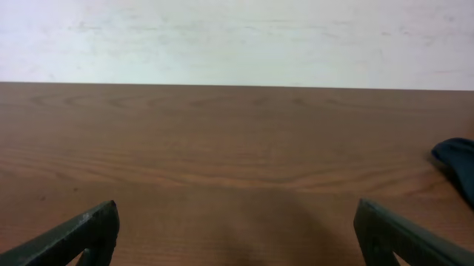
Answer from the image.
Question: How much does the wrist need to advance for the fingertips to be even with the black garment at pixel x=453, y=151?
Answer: About 8.5 in along the axis.

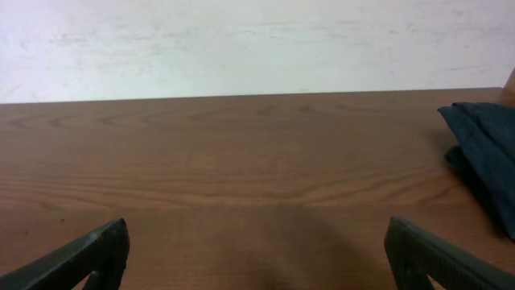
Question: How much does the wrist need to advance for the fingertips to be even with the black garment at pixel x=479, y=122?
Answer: About 9.1 in along the axis.

